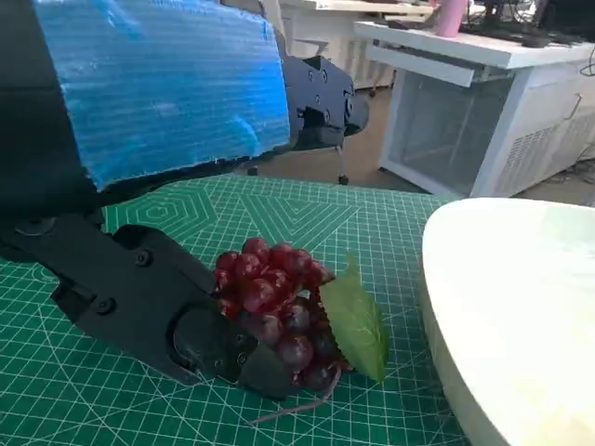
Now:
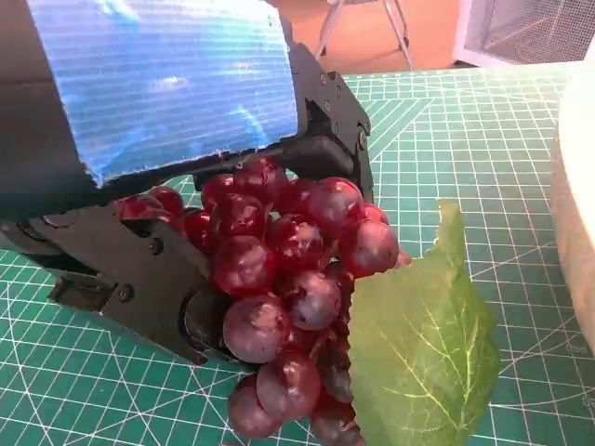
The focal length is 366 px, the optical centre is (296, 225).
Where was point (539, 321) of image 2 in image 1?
[412, 347]
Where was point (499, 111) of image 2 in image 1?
[400, 222]
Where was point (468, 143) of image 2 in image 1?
[380, 240]
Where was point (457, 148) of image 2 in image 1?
[373, 242]
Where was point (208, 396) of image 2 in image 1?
[209, 387]
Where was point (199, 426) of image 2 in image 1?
[204, 404]
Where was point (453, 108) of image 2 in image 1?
[372, 215]
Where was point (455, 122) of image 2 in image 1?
[373, 225]
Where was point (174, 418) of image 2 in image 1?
[186, 400]
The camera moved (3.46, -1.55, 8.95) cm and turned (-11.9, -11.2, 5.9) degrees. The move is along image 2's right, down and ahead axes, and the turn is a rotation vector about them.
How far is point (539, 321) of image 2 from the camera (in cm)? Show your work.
In image 1: (412, 347)
Lens distortion: small
Corrected for the turn = (412, 347) rotated by (11.9, 11.2, -5.9) degrees = (499, 257)
Disparity in y = 257 - 321 = -64 px
Pixels from centre = 257 - 225 = 32 px
Depth = (focal length * move down - pixels from centre * move ahead) / disparity = (366 * (-1.55) - 32 * 8.95) / (-64) = (-567.3 - 286.4) / (-64) = -853.7 / (-64) = 13.3 cm
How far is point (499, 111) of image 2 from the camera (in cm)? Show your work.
In image 1: (400, 222)
Lens distortion: small
Corrected for the turn = (400, 222) rotated by (11.9, 11.2, -5.9) degrees = (482, 125)
Disparity in x = 482 - 499 = -17 px
Pixels from centre = 482 - 296 = 186 px
Depth = (focal length * move right - pixels from centre * move ahead) / disparity = (366 * 3.46 - 186 * 8.95) / (-17) = (1266.36 - 1664.7) / (-17) = -398.34 / (-17) = 23.4 cm
